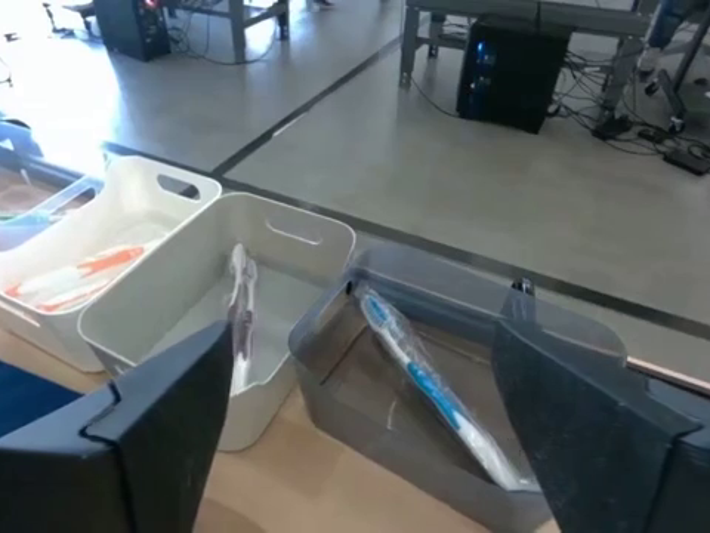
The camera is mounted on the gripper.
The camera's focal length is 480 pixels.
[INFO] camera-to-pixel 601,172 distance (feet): 8
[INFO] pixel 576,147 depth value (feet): 8
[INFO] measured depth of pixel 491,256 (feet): 6
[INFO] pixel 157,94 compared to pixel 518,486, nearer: pixel 518,486
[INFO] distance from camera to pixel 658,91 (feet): 9
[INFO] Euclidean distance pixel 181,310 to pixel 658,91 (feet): 11
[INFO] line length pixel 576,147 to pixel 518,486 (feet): 8
